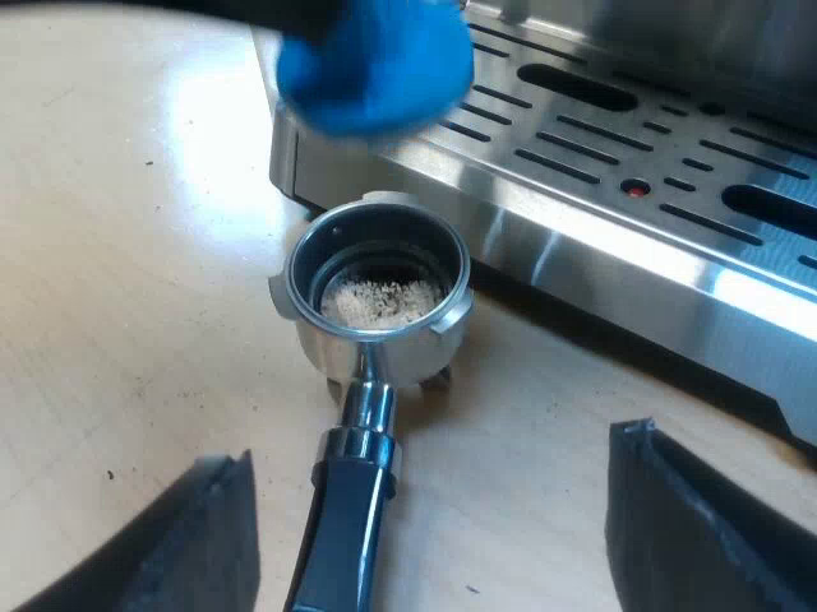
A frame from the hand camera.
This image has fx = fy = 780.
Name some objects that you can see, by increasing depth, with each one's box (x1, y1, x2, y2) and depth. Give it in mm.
- blue round object: [277, 0, 474, 138], 182 mm
- metal portafilter: [269, 193, 474, 612], 272 mm
- silver espresso machine: [271, 0, 817, 445], 294 mm

